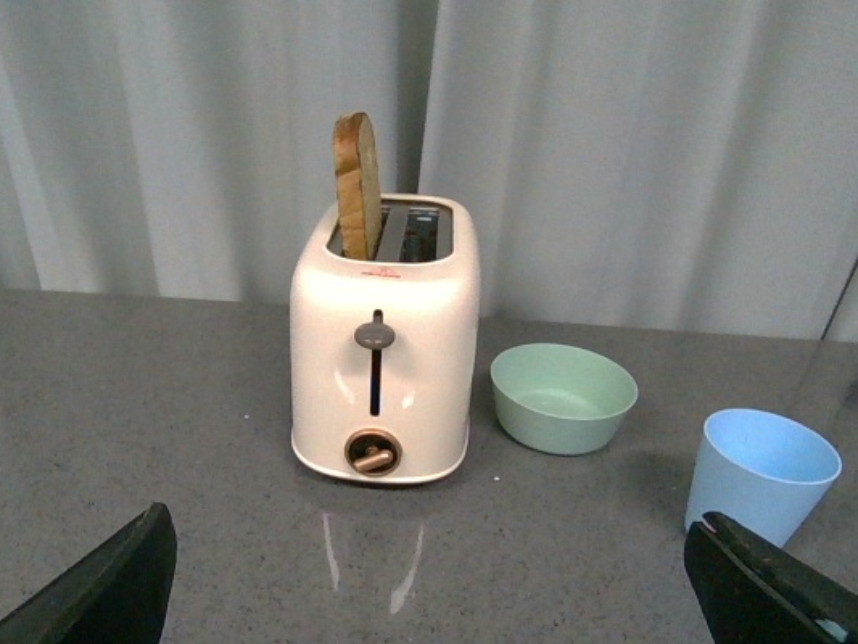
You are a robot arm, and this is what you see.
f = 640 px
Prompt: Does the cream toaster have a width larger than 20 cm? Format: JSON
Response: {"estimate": false}

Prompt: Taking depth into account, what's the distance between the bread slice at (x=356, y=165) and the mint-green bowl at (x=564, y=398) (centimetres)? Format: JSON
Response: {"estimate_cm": 29.3}

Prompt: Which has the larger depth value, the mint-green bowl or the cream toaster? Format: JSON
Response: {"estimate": "mint-green bowl"}

